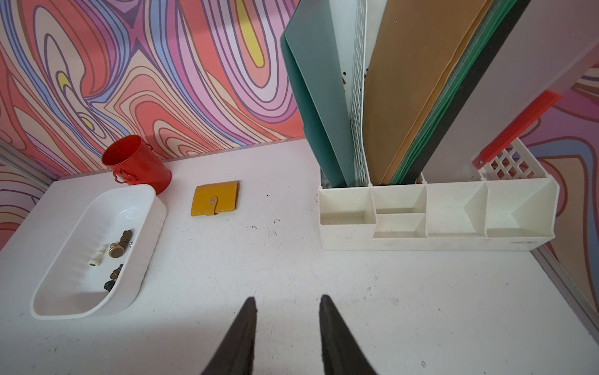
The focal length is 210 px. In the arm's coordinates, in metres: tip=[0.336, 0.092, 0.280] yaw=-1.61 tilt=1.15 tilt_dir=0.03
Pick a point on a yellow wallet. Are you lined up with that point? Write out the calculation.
Yellow wallet: pixel (215, 197)
Going straight down, the gripper lands at: (318, 350)
Offset right in the picture ≈ -0.215 m
Offset up in the picture ≈ 0.263 m
Picture right, in the arm's axes = (cos(yaw), sin(yaw)) = (cos(-1.61), sin(-1.61)) = (-0.039, -0.999)
Picture up, in the arm's axes = (-sin(yaw), cos(yaw)) = (0.999, -0.039)
Move = offset right · picture right + offset up · picture up = -0.215 · (-0.039, -0.999) + 0.263 · (0.999, -0.039) = (0.271, 0.205) m
New position = tip + move = (0.336, 0.092) + (0.271, 0.205) = (0.607, 0.297) m
Length of the move = √(0.271² + 0.205²) = 0.340 m
Lined up (within 0.02 m)? 0.340 ≥ 0.02, so no
